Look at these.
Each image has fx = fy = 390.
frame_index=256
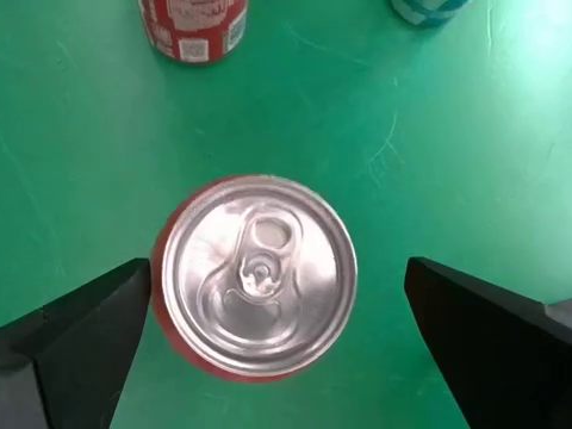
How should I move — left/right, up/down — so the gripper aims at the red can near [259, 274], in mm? Relative to where the gripper currently aims, the red can near [259, 274] lies 8 millimetres left and 3 millimetres up.
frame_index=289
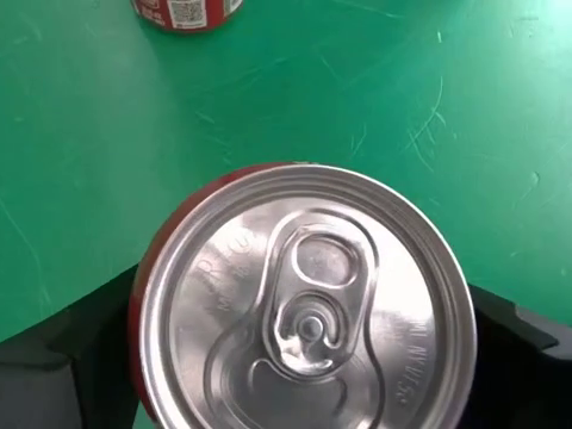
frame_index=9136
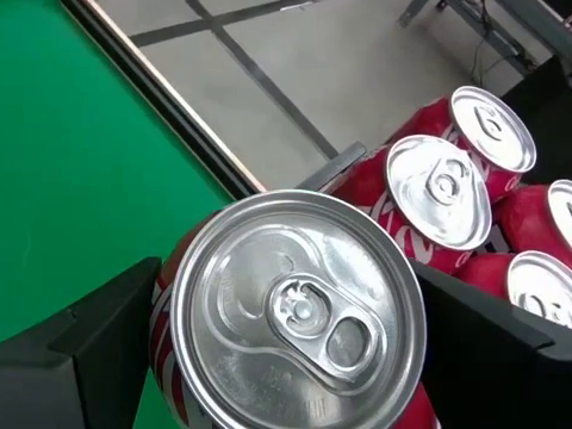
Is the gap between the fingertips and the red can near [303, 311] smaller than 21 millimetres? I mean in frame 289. no
